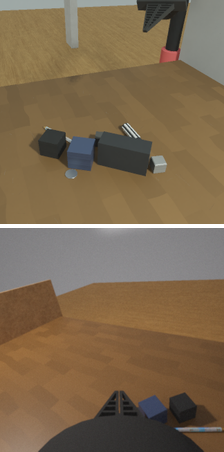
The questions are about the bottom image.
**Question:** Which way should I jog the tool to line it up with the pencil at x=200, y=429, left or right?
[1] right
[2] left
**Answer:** 1

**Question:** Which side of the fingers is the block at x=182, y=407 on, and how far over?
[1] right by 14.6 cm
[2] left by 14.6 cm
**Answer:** 1

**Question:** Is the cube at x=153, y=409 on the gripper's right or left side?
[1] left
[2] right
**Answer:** 2

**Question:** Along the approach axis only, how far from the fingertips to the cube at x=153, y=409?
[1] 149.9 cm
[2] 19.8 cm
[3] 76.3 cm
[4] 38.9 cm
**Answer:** 2

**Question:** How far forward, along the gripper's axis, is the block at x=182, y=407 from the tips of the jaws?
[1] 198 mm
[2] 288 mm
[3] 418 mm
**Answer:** 1

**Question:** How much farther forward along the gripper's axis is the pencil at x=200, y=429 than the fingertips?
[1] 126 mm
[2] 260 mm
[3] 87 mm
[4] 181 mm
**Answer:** 4

